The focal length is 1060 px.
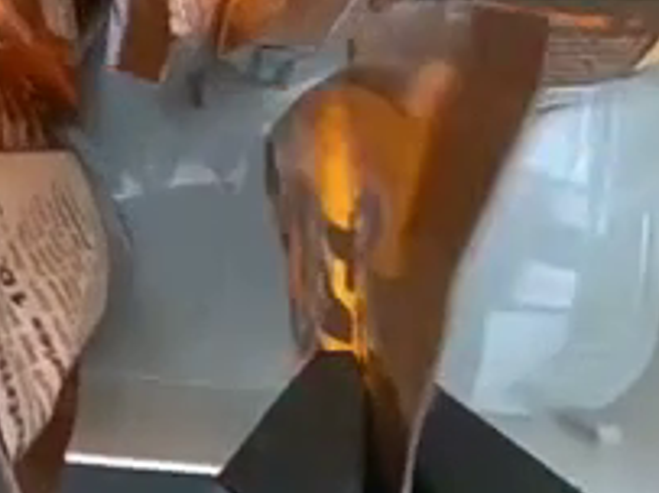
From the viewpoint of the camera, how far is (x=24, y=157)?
0.438ft

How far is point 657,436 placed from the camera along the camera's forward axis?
20.8 cm

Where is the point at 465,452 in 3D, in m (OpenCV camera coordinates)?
(0.010, 0.015, 0.080)

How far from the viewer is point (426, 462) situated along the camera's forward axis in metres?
0.080

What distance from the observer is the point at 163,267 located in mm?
217

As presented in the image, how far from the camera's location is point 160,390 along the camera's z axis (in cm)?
21.1

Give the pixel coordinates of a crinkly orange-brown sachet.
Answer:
[368,241]

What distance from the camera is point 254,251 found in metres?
0.219

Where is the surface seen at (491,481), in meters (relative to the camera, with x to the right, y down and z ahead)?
(0.011, 0.017, 0.075)

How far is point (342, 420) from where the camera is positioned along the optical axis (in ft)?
0.285

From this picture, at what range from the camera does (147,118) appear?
0.705 feet
